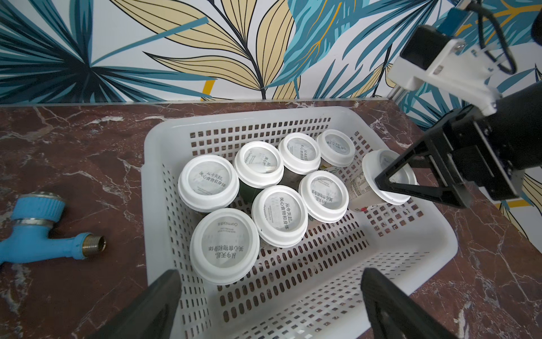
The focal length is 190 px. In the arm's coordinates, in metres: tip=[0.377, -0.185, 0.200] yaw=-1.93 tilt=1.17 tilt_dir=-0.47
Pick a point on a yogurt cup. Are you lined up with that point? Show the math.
Yogurt cup: at (224, 243)
Going straight down, the gripper lands at: (231, 310)
Gap right in the image ≈ -0.021 m
Gap up in the image ≈ 0.050 m
Image right, in the arm's axes = (cos(yaw), sin(yaw)) = (cos(-1.93), sin(-1.93)) = (-0.352, -0.936)
Image up, in the arm's axes = (-sin(yaw), cos(yaw)) = (0.936, -0.352)
Move = gap right × image right + gap up × image up = -0.021 × (-0.352, -0.936) + 0.050 × (0.936, -0.352) = (0.054, 0.002) m
Goal = tip + move = (0.377, -0.185) + (0.054, 0.002) = (0.431, -0.183) m
Length of the move = √(0.054² + 0.002²) = 0.054 m
Lined up (within 0.02 m)? 0.054 ≥ 0.02, so no
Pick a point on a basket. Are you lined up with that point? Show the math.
Basket: at (298, 297)
Going straight down, the gripper lands at: (231, 310)
Gap right in the image ≈ 0.085 m
Gap up in the image ≈ 0.015 m
Image right, in the arm's axes = (cos(yaw), sin(yaw)) = (cos(-1.93), sin(-1.93)) = (-0.352, -0.936)
Image up, in the arm's axes = (-sin(yaw), cos(yaw)) = (0.936, -0.352)
Move = gap right × image right + gap up × image up = 0.085 × (-0.352, -0.936) + 0.015 × (0.936, -0.352) = (-0.016, -0.085) m
Goal = tip + move = (0.377, -0.185) + (-0.016, -0.085) = (0.361, -0.270) m
Length of the move = √((-0.016)² + (-0.085)²) = 0.086 m
Lined up (within 0.02 m)? 0.086 ≥ 0.02, so no
